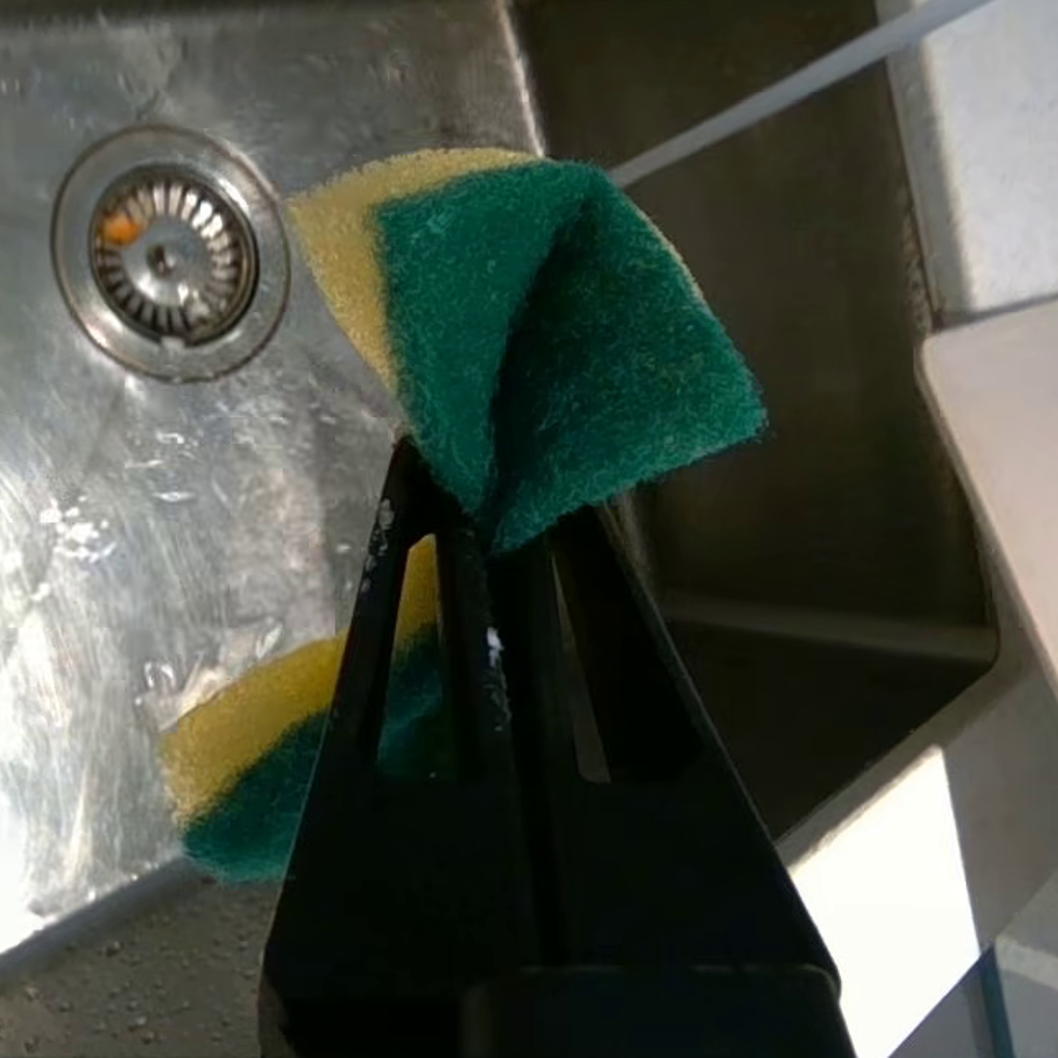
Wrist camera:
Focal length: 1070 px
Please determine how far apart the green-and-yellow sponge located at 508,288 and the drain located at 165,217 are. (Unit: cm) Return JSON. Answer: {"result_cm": 41.7}
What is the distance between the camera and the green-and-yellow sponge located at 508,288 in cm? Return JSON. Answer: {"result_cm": 11.6}
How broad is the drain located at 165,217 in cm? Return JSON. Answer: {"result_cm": 11.3}
